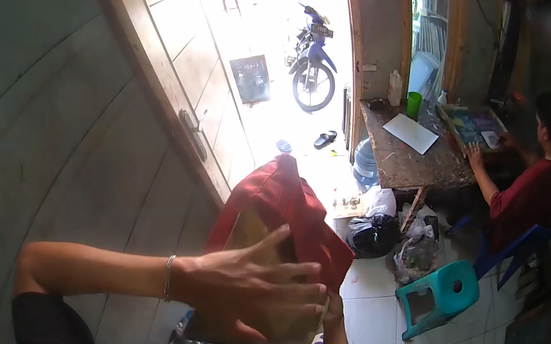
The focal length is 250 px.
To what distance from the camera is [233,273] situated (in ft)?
0.824

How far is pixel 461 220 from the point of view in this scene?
1.320 metres

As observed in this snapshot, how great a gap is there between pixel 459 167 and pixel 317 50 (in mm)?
2176

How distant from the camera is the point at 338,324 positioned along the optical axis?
54.1 cm

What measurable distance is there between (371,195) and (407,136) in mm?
599

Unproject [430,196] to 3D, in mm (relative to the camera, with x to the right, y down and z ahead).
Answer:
(1193, 192, 1600)

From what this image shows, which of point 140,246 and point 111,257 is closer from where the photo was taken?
point 111,257

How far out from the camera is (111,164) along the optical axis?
2.252 feet

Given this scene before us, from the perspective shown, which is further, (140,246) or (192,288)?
(140,246)

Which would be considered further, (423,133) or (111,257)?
(423,133)

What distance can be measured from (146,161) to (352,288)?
1.358m

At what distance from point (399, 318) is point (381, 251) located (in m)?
0.480

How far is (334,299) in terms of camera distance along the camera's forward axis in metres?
0.551

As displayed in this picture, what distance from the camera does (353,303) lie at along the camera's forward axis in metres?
1.321

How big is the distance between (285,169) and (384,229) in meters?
1.355

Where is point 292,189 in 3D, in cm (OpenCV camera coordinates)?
(2.2, 2.3, 32.5)

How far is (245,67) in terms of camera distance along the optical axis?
298.2 cm

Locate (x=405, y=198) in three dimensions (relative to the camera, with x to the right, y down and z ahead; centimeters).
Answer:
(104.5, 21.5, 175.5)

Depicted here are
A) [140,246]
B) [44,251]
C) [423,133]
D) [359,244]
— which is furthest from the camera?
[359,244]

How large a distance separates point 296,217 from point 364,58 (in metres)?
1.412

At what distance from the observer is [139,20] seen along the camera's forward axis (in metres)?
0.526

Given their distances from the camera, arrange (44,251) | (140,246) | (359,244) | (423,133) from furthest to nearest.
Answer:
(359,244), (423,133), (140,246), (44,251)

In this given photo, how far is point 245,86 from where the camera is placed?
10.591 feet
